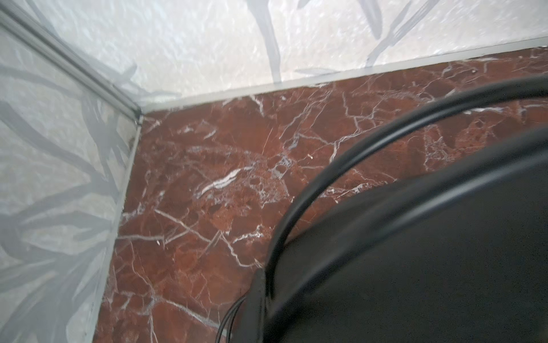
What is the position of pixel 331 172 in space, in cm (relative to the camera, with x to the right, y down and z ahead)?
(2.3, 0.1, 7.5)

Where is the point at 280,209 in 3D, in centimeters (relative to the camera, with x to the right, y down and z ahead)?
(1.4, 6.5, 34.2)

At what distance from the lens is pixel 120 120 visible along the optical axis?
1.628 ft

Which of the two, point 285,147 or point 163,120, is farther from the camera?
point 163,120

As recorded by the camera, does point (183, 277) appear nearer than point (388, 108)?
Yes

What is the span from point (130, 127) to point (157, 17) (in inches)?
11.88

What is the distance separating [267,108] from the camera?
1.374ft

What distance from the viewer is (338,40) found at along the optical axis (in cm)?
37.6

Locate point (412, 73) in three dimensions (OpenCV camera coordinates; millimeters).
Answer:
(278, -180, 383)

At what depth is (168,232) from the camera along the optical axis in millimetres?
368

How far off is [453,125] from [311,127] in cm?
24.3

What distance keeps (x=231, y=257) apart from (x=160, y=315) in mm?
146

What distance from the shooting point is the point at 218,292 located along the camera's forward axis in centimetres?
31.7

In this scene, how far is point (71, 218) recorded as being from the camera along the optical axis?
380mm

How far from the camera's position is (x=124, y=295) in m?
0.344

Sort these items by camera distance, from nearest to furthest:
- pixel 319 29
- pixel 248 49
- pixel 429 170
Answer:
1. pixel 429 170
2. pixel 319 29
3. pixel 248 49

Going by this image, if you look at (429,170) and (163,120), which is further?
(163,120)

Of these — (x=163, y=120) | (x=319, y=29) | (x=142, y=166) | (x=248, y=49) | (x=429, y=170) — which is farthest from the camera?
(x=163, y=120)

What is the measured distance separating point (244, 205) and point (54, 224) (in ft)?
1.153

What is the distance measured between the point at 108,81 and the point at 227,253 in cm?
45.5

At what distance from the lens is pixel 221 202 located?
368 mm

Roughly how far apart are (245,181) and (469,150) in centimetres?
38.6

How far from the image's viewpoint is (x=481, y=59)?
364 mm
